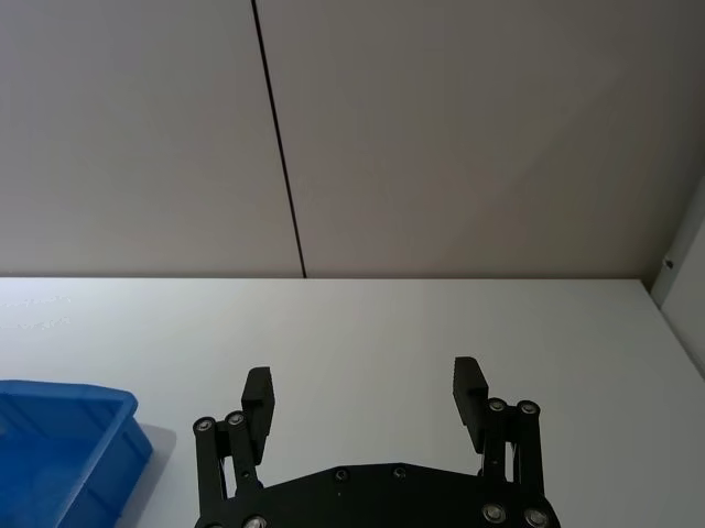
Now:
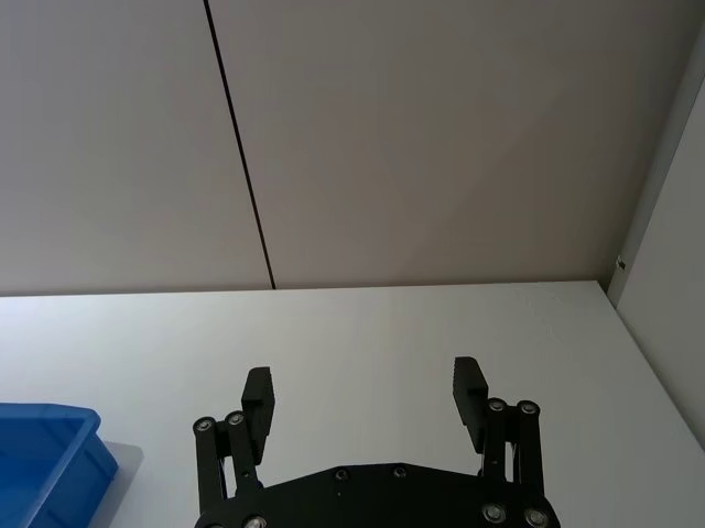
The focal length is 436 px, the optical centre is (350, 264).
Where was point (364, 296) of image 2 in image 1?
[395, 288]
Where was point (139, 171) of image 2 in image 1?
[175, 157]
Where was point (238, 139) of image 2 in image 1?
[274, 126]
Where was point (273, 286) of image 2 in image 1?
[304, 275]
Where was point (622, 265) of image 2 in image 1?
[670, 264]
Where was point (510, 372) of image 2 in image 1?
[547, 371]
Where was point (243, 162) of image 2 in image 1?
[279, 150]
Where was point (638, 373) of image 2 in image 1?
[684, 378]
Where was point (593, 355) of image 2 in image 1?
[635, 357]
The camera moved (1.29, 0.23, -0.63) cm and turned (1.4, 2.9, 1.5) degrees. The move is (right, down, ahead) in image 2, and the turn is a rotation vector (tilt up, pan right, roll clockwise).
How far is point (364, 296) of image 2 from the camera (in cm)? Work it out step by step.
In image 1: (395, 288)
Lens distortion: small
Corrected for the turn = (395, 288) rotated by (-1.4, -2.9, -1.5) degrees = (374, 298)
Shift in x = 374 - 364 = 10 px
Pixels from centre = 374 - 350 = 24 px
Depth = (focal length × move right - pixels from centre × move ahead) / shift = (436 × 1.29 - 24 × (-0.63)) / 10 = (562.44 - (-15.12)) / 10 = 577.56 / 10 = 57.8 cm
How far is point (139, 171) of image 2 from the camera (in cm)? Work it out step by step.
In image 1: (175, 157)
Lens distortion: small
Corrected for the turn = (175, 157) rotated by (-1.4, -2.9, -1.5) degrees = (147, 171)
Shift in x = 147 - 139 = 8 px, too small to triangulate
Depth by eye ≈ 50.6 cm
